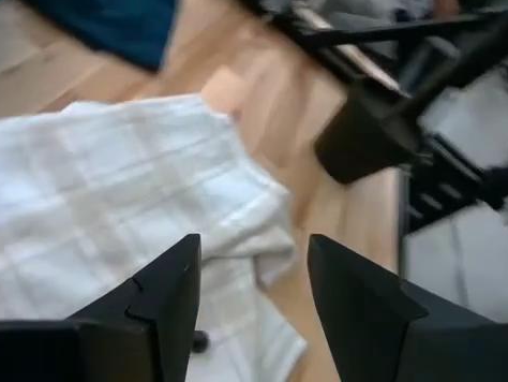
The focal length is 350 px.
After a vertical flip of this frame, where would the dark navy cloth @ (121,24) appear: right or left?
Left

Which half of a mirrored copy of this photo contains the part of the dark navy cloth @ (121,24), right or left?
Right

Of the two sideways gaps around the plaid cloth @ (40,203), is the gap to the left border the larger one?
No

